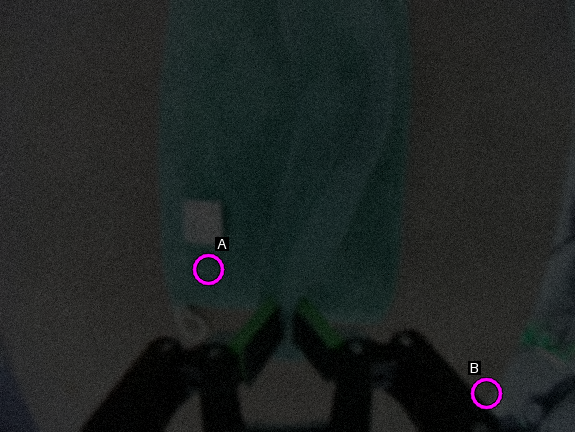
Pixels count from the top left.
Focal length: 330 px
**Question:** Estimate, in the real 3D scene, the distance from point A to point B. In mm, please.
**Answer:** roughly 351 mm

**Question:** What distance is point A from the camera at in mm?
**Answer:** roughly 247 mm

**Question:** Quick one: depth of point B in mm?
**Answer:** roughly 302 mm

